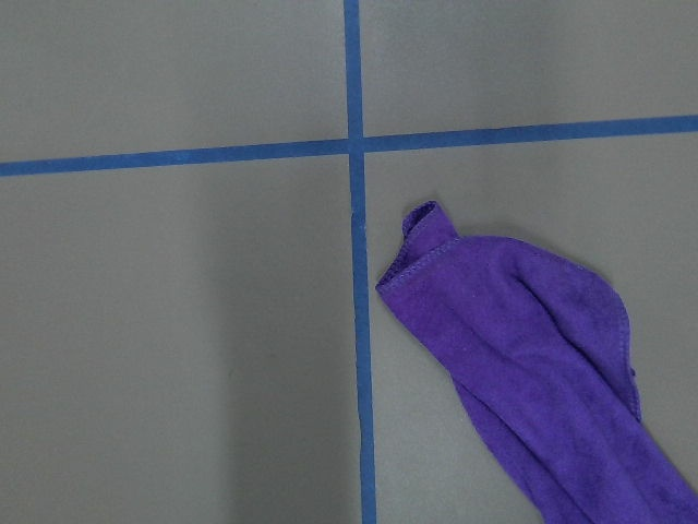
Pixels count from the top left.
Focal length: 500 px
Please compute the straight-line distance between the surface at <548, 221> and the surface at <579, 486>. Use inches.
7in
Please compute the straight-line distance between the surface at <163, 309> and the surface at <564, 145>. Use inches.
11in
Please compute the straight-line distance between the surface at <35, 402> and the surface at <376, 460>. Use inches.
10in
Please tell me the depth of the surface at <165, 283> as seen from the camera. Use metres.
0.35m
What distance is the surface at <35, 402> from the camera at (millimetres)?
370mm
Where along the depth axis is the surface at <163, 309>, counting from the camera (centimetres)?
35cm
